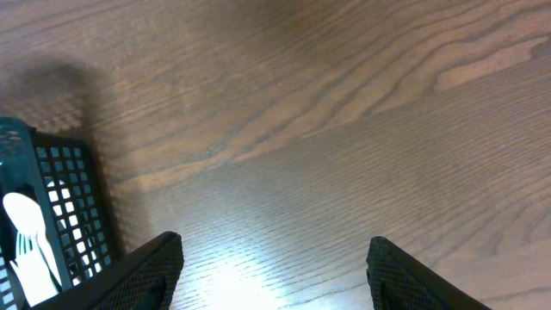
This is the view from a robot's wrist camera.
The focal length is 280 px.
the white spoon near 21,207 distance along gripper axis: 162 millimetres
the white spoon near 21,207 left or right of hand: left
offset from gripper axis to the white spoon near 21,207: left: 259 millimetres and down: 96 millimetres
